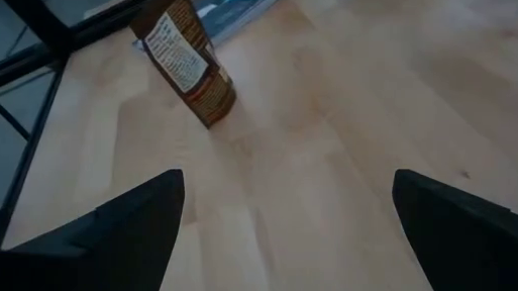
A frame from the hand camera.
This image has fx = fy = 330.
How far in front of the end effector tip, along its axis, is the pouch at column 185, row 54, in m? 0.198 m
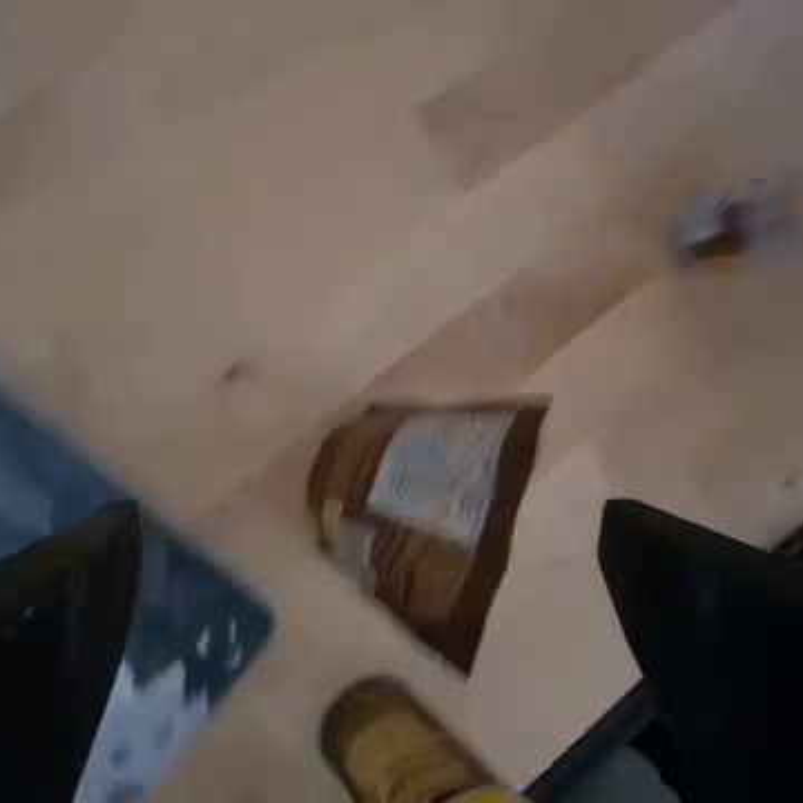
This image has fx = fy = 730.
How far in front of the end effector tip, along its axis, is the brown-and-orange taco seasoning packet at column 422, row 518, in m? 0.114 m
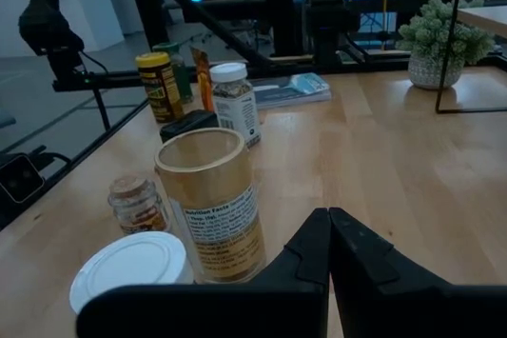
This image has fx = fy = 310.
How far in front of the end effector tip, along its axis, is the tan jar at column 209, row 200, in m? 0.075 m
